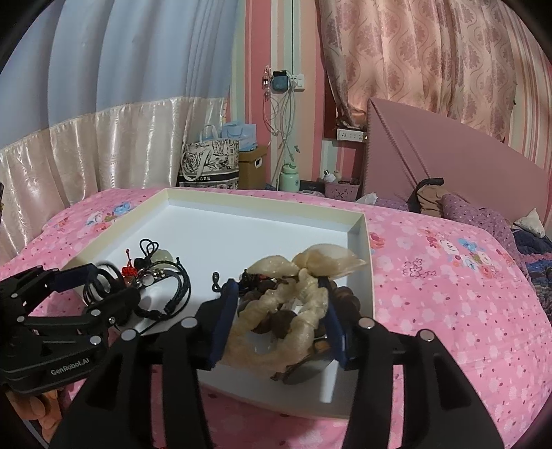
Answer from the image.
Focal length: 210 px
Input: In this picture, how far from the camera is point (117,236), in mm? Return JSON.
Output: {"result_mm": 245}
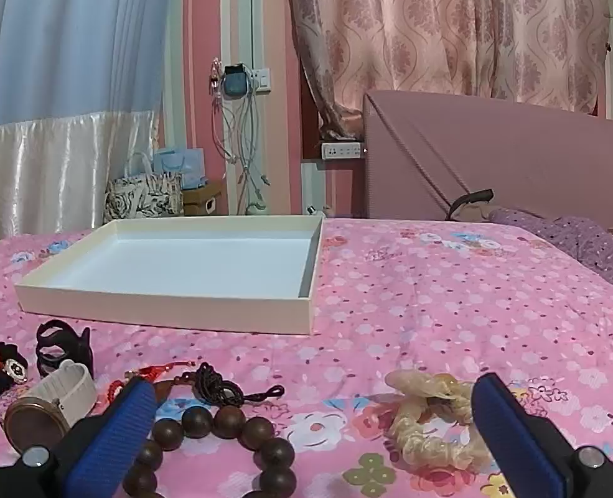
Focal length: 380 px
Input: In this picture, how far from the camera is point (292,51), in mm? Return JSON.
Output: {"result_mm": 1273}
